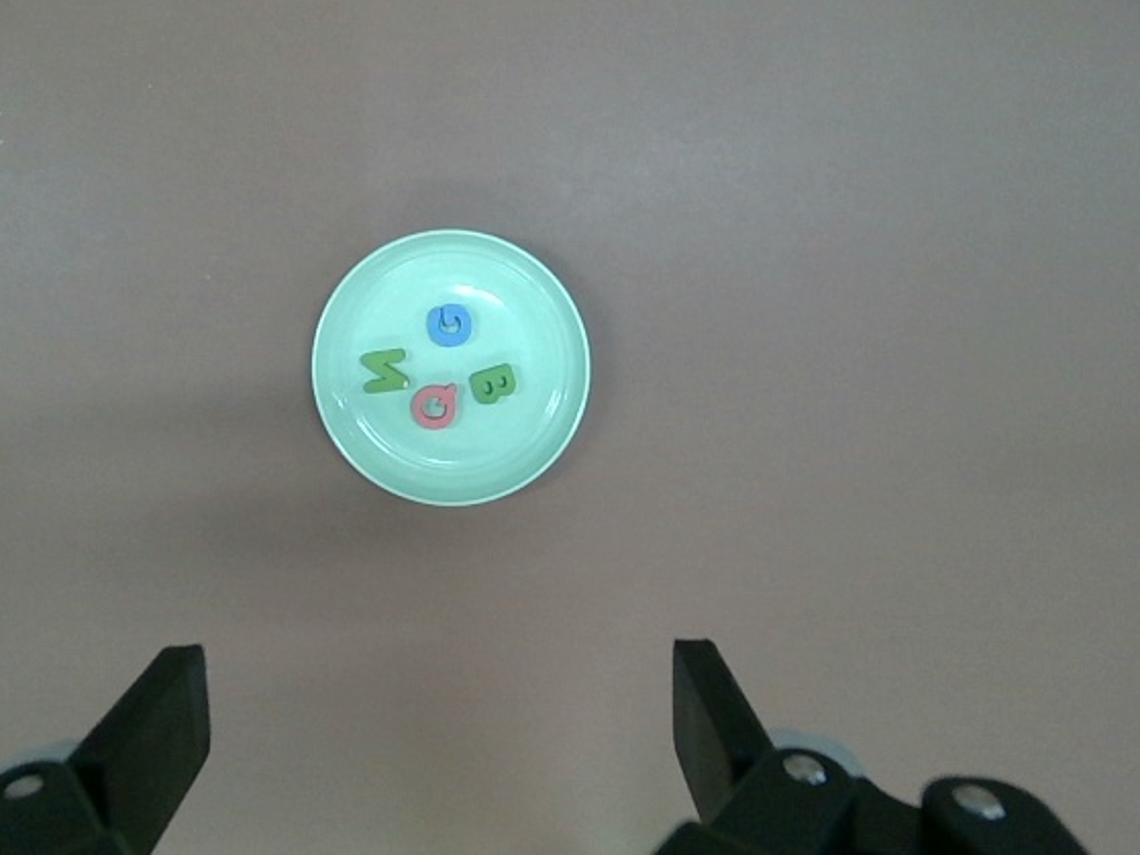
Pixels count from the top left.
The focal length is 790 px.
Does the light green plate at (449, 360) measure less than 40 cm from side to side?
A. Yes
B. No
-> A. Yes
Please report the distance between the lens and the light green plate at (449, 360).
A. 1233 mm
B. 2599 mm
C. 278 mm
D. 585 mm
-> D. 585 mm
